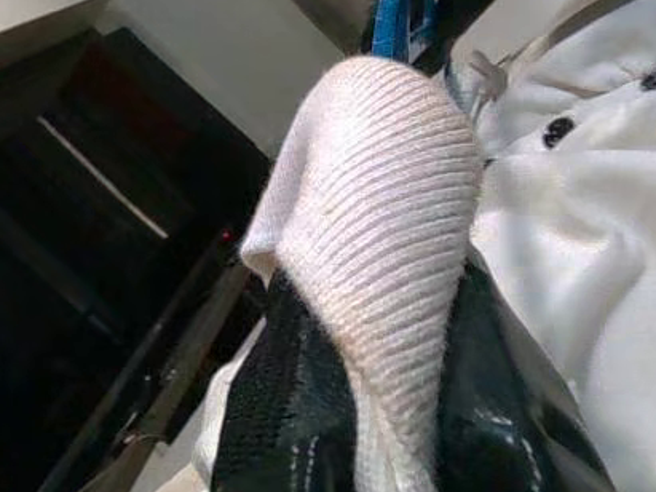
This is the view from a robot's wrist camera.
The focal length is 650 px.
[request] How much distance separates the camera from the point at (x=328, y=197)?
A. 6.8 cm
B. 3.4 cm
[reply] A.
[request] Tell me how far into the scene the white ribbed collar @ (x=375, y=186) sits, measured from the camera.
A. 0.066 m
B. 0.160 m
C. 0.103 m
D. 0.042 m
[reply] A.
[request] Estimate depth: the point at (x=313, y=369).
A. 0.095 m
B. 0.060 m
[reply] B.
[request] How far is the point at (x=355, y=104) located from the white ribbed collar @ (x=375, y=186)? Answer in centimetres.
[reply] 1.3 cm
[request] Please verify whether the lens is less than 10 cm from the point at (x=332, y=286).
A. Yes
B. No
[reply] A.
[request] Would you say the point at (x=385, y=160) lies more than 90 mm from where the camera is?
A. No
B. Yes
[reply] A.
